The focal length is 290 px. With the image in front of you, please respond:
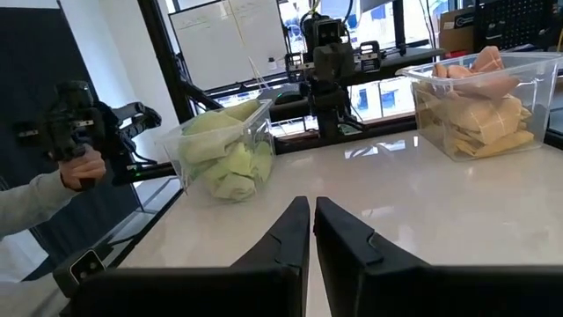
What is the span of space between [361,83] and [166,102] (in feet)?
8.91

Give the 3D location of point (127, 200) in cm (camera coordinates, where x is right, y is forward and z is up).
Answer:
(-149.6, 265.9, -38.5)

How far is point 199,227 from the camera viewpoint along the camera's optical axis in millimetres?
488

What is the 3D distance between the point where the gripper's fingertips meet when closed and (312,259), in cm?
27.0

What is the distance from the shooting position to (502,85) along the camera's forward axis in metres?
0.44

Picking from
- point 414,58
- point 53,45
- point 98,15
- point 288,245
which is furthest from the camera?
point 98,15

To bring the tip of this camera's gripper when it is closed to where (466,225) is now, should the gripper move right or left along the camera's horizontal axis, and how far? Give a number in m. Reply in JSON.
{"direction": "right", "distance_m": 0.210}

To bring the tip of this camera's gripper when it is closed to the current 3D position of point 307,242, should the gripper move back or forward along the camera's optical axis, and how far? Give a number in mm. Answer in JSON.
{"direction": "back", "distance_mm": 33}

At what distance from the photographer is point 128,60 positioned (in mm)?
3073

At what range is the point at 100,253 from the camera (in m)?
0.42

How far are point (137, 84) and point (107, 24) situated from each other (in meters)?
0.64

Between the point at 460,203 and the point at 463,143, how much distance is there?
165 millimetres

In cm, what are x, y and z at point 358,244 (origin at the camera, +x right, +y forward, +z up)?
(1.7, 6.9, -2.0)

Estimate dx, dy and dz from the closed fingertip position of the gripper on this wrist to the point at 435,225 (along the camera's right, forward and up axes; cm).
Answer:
(17.8, 25.4, -6.7)

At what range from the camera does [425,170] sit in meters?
0.51

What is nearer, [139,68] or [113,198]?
[113,198]

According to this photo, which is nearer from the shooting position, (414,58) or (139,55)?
(414,58)

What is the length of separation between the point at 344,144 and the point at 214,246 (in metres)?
0.42

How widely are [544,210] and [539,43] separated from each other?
2285 mm

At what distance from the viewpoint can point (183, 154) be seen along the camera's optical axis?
0.51 m

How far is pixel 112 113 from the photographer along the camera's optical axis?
697 mm

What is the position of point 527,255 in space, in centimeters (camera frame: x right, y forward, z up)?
(24.5, 29.0, -9.9)

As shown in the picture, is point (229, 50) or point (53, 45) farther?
point (229, 50)

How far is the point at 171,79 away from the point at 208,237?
0.43m

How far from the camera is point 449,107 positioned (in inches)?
19.27

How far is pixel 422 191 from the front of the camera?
0.45 metres

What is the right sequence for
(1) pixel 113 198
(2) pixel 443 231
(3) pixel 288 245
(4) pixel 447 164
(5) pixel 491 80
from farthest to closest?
(1) pixel 113 198, (4) pixel 447 164, (5) pixel 491 80, (2) pixel 443 231, (3) pixel 288 245
